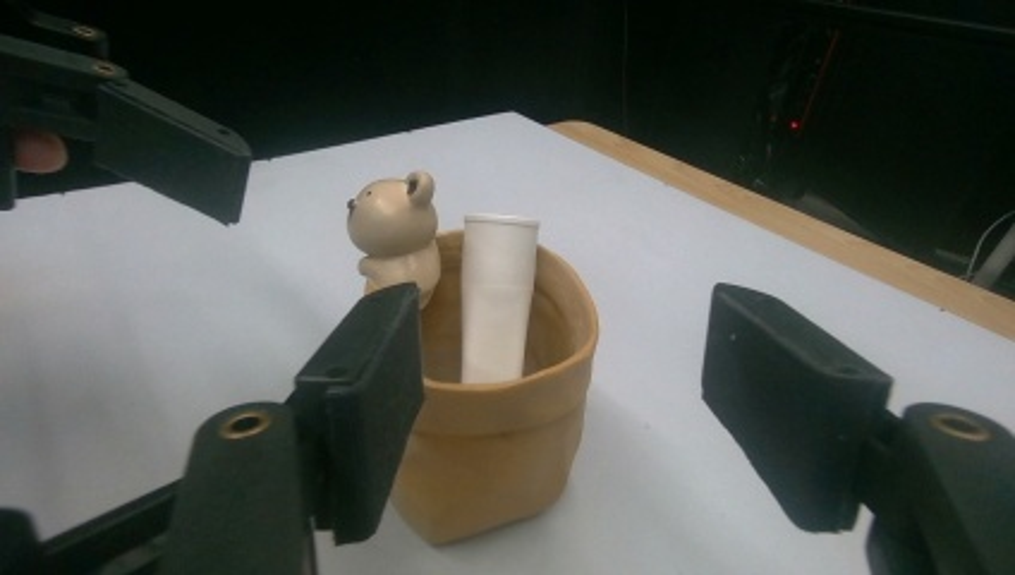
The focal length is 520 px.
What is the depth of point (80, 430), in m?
0.20
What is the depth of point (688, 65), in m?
1.34
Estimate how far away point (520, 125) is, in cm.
51.2
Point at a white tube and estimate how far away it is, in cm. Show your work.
Pixel: (499, 298)
Endpoints: (463, 298), (530, 298)
Size in pixels = 530 - 463 = 67 px
True size ≈ 2.1 cm
Distance = focal length × true size / size in pixels = 520 × 2.1 / 67 = 16.3 cm
